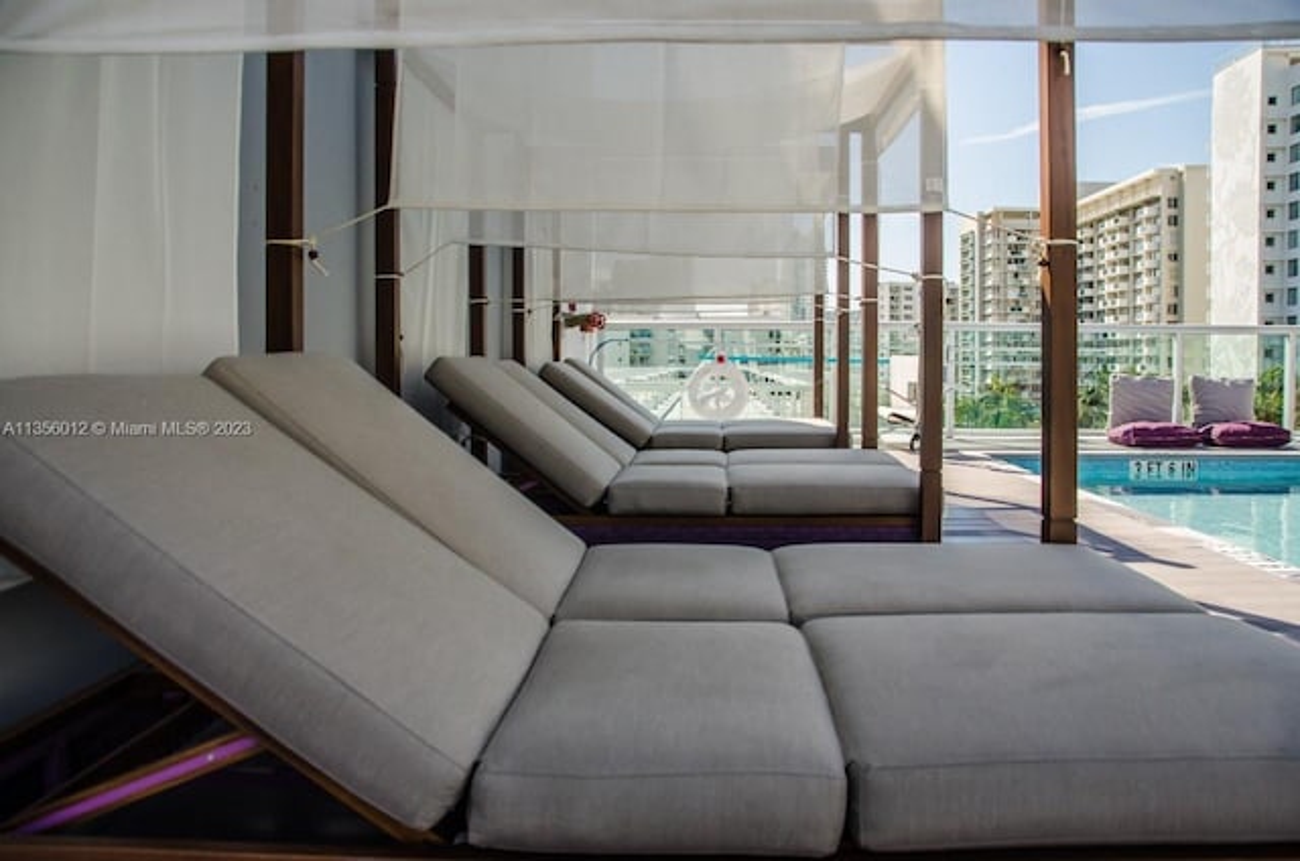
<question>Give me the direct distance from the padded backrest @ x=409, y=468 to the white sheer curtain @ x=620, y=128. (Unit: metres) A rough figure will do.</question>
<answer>1.7</answer>
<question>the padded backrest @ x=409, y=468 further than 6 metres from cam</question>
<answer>no</answer>
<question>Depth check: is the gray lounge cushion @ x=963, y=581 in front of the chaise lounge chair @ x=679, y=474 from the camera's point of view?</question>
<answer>yes</answer>
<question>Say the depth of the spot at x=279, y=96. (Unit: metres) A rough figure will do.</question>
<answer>3.0</answer>
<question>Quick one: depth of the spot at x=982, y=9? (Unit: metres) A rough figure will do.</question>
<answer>2.2</answer>
